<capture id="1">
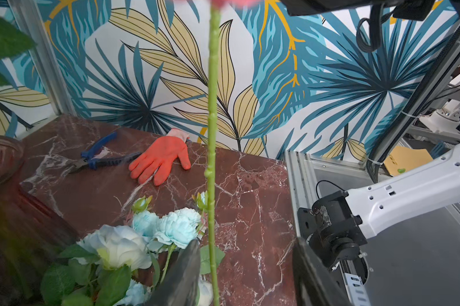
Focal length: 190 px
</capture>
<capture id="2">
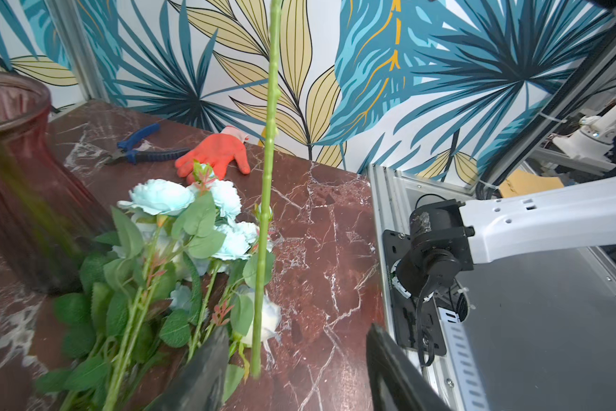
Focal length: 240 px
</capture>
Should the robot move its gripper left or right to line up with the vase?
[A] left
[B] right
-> A
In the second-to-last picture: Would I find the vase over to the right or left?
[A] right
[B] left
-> B
